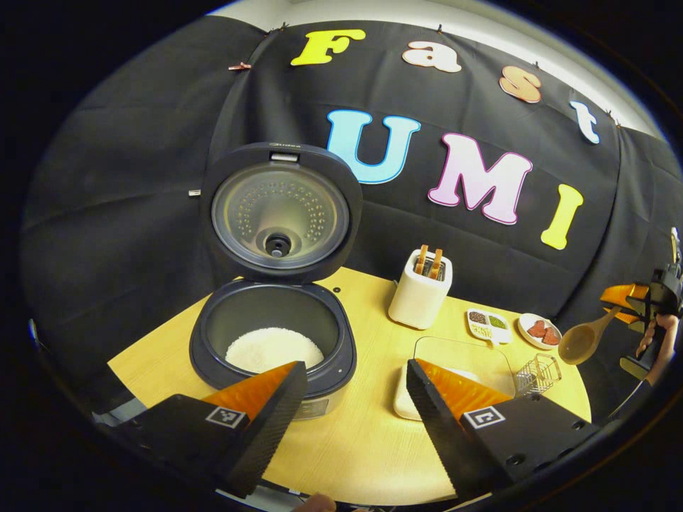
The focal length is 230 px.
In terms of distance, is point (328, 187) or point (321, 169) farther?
point (328, 187)

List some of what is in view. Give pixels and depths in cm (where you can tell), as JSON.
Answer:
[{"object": "rice cooker", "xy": [272, 341], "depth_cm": 35.8}, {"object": "wooden table", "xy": [365, 441]}, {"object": "white toaster", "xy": [420, 291], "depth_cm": 49.9}, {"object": "wire chopstick holder", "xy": [538, 374]}, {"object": "wooden spoon", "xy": [582, 341]}, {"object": "divided dish", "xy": [490, 323], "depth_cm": 56.1}]

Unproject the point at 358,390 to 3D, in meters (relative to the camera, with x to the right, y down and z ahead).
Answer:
(0.026, 0.279, 0.346)

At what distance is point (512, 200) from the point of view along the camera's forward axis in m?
0.614

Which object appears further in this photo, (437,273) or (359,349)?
(437,273)

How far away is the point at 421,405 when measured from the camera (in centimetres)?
9.5

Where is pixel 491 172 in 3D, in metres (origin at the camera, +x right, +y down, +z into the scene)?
(0.506, -0.332, 0.606)

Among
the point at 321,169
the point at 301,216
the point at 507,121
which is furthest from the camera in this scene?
the point at 507,121

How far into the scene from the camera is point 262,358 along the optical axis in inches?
12.09

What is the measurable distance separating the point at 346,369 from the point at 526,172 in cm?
88.4

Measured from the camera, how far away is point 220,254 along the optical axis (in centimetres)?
33.2

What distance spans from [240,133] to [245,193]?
73.6cm

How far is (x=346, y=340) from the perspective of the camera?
0.959ft

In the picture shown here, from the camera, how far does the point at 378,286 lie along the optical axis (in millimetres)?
725

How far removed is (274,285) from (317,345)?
0.146m

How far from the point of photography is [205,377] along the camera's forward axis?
7.49 inches

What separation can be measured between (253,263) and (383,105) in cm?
72.3

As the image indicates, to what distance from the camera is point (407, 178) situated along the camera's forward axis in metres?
0.698
